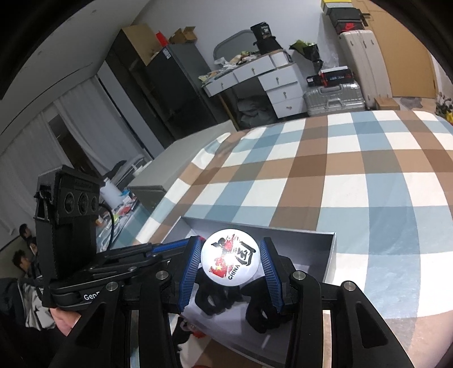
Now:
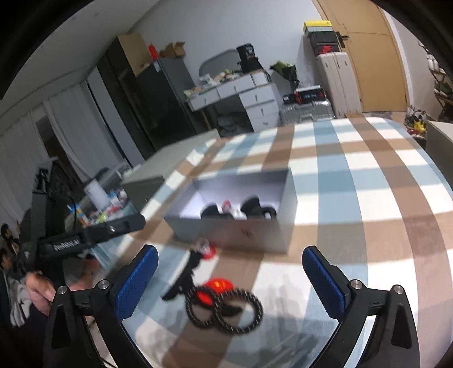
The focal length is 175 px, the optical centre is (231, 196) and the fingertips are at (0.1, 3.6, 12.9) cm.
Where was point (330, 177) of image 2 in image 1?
[384, 218]
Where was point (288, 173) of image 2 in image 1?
[333, 240]
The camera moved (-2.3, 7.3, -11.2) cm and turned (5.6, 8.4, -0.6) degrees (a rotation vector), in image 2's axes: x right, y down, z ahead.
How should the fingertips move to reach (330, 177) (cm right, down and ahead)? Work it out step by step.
In image 1: (384, 218)
Lens distortion: too large to triangulate
Depth by eye ≈ 26.6 cm
Right of the camera ≈ 17.1 cm
Down from the camera ≈ -3.2 cm
From the fingertips = (right, down, depth) − fingertips = (17.1, -3.2, 26.6) − (0.1, 3.6, 12.9) = (17.0, -6.8, 13.7) cm
Between the fingers? no
